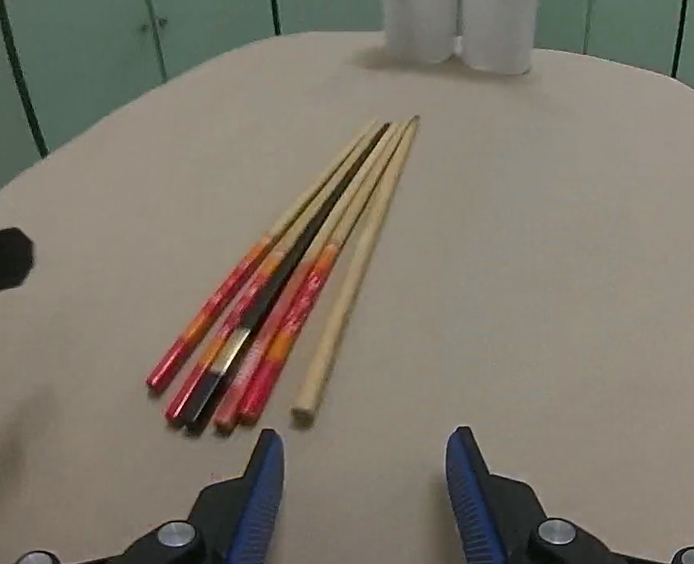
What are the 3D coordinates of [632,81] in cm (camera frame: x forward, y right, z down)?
(41.3, 29.0, -21.2)

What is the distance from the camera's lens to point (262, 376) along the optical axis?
0.157m

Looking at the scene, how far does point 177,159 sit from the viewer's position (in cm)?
31.0

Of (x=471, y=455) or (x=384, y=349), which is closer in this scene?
(x=471, y=455)

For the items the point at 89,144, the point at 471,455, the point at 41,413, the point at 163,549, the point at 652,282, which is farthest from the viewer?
the point at 89,144

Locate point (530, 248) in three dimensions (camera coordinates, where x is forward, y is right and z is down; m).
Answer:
(0.206, 0.081, -0.016)

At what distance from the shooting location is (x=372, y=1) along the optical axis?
1698 mm

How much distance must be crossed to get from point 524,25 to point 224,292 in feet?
1.195

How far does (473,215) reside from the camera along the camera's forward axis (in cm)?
22.8

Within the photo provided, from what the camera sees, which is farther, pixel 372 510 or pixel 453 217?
pixel 453 217

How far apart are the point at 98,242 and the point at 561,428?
0.770 feet

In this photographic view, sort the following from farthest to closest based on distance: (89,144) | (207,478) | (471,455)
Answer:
(89,144) → (207,478) → (471,455)

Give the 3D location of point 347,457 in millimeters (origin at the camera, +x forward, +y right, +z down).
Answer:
(136, 0, 51)

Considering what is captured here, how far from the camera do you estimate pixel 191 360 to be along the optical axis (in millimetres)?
170

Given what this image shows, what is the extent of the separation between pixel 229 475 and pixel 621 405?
4.96 inches

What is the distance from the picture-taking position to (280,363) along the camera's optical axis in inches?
6.39

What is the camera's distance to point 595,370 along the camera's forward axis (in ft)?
0.498

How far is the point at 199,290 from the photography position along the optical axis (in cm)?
20.1

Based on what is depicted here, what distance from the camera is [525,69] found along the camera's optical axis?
41.0 cm

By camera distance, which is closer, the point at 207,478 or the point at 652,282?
the point at 207,478

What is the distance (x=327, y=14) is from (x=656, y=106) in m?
1.562

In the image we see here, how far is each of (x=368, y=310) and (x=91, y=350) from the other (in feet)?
0.370

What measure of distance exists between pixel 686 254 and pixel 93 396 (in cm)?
26.6
